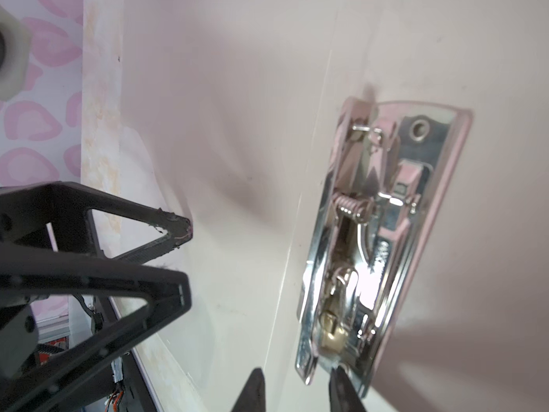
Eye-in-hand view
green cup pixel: Not in frame
